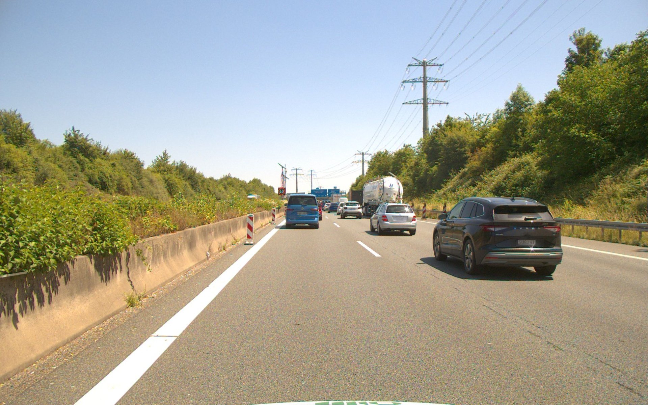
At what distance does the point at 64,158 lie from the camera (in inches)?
2594

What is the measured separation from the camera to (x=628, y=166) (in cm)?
3066

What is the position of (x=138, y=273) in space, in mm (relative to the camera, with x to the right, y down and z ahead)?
(-3010, 1115, 8587)

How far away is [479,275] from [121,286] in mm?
7147

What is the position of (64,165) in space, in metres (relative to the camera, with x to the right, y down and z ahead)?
(-30.69, -3.67, 63.22)

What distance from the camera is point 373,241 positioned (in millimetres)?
20417

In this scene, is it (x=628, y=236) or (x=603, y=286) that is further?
(x=628, y=236)

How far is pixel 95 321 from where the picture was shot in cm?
642

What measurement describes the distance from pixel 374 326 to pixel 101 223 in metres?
3.75

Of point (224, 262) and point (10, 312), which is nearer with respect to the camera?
point (10, 312)

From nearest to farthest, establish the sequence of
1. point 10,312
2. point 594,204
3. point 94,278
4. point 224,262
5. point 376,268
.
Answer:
point 10,312
point 94,278
point 376,268
point 224,262
point 594,204

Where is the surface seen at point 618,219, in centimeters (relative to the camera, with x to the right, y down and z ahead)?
(1234, 84, 2326)

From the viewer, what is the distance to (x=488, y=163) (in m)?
61.6

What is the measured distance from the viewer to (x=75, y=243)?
6159 millimetres

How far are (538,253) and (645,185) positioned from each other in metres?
20.1

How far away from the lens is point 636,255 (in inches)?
619

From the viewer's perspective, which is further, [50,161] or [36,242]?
[50,161]

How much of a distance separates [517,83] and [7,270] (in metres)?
61.1

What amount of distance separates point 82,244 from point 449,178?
228ft

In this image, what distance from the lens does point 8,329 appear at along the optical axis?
483 centimetres

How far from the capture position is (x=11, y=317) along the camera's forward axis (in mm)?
4898

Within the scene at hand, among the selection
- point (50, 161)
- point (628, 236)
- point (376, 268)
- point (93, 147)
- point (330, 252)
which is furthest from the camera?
point (93, 147)

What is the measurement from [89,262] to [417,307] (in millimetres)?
4453
